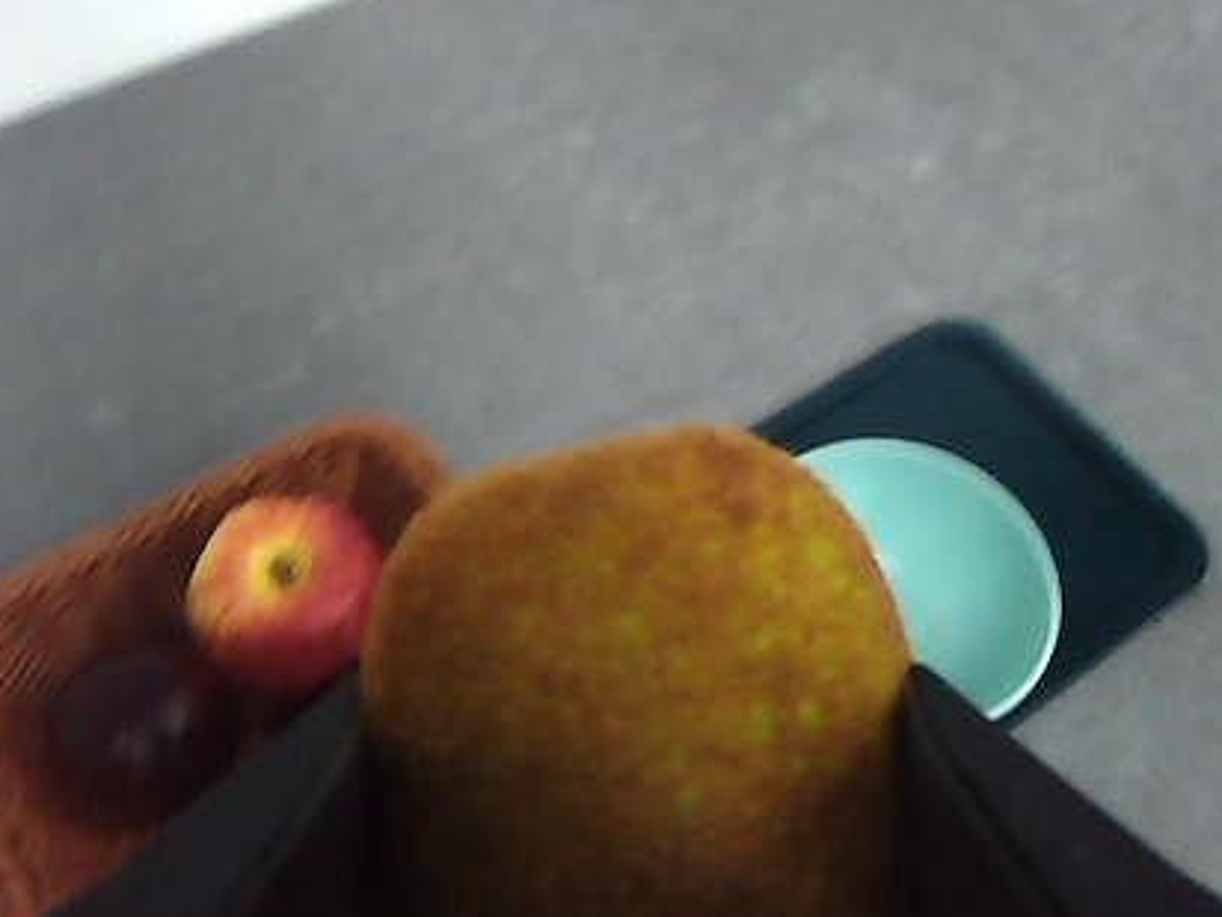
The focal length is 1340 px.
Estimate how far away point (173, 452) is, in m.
0.58
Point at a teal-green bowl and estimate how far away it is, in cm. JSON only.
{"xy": [965, 559], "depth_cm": 53.4}
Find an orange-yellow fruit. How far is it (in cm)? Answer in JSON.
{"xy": [636, 663], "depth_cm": 10.0}
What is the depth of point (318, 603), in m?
0.46
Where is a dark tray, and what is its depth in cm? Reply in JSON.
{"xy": [947, 387], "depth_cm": 61.1}
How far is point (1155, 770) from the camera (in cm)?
51.6
